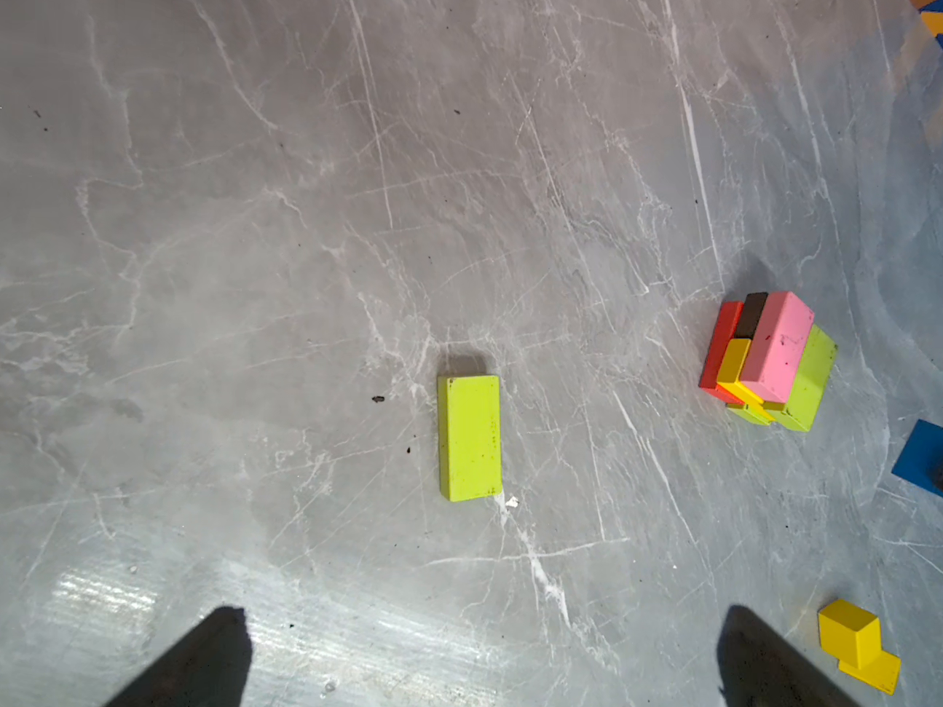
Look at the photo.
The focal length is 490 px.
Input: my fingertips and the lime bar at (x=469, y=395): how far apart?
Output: Around 16.4 centimetres, I'd say.
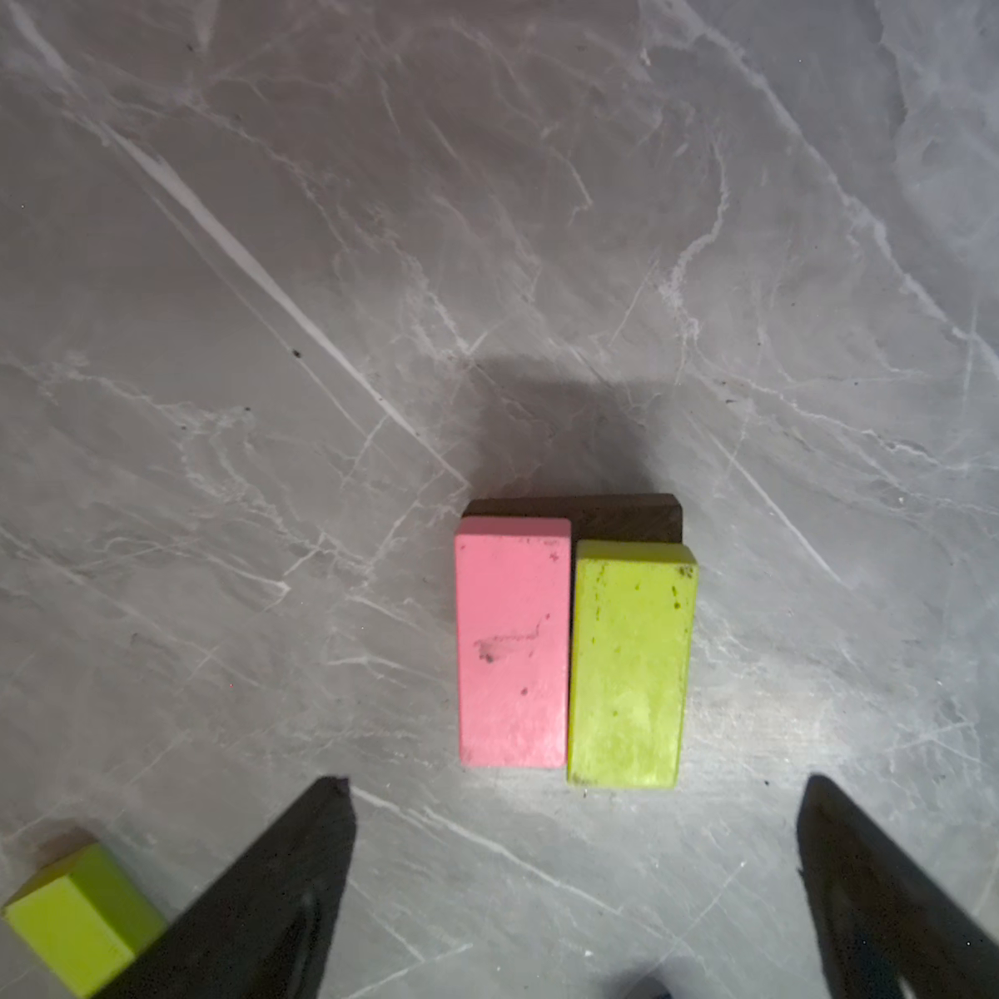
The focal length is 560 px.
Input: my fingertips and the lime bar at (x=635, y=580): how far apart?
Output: Around 5.8 centimetres, I'd say.
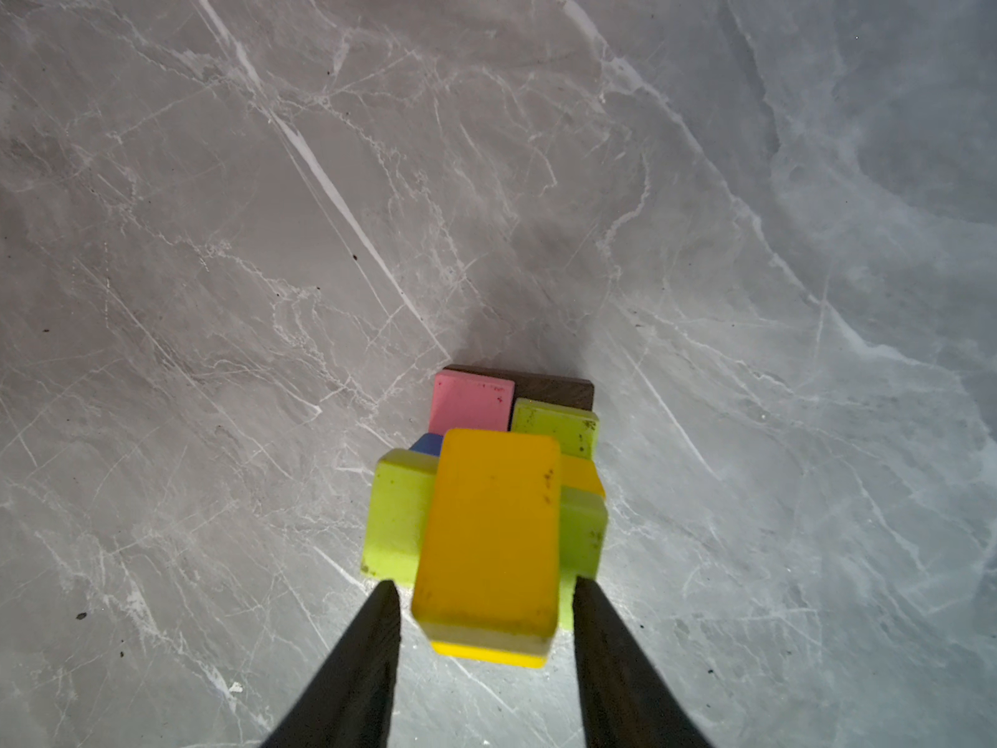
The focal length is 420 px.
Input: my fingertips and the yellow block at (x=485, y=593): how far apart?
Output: Around 1.5 centimetres, I'd say.
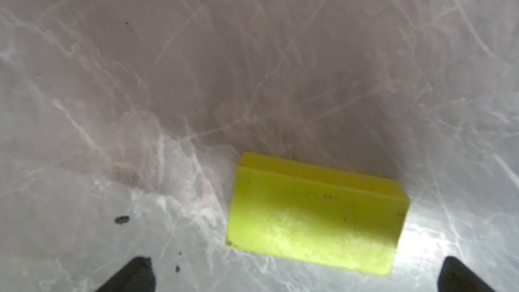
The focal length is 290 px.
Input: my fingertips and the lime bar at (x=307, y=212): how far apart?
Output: Around 1.9 centimetres, I'd say.
